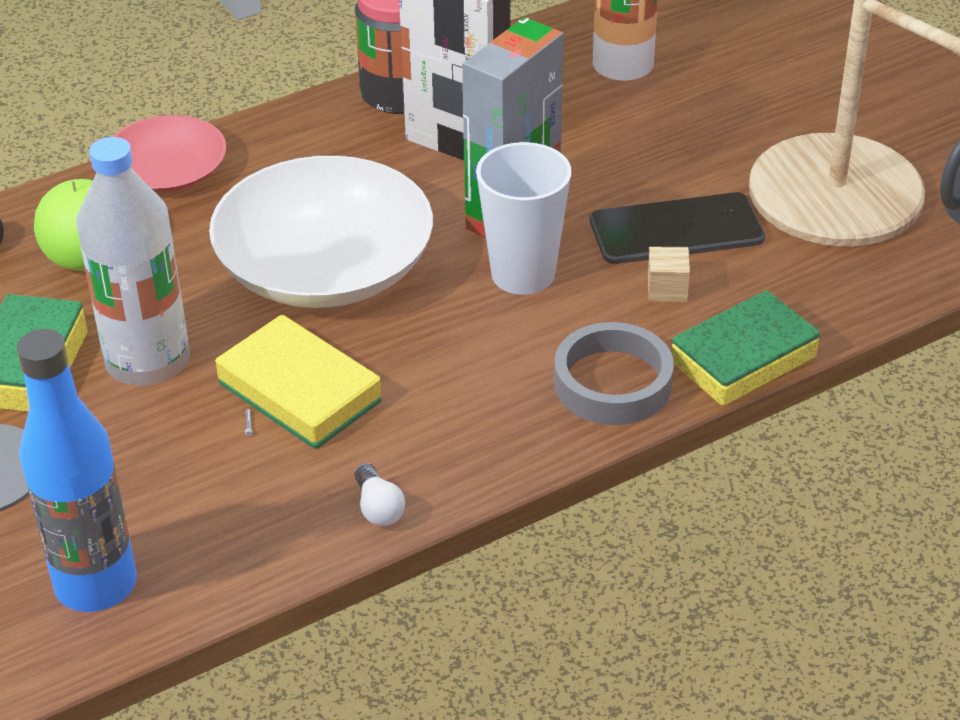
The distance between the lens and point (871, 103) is 178 cm.
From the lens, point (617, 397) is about 145 cm away.
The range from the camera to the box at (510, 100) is 153 cm.
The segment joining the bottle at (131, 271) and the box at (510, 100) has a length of 34 cm.
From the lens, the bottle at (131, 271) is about 142 cm away.
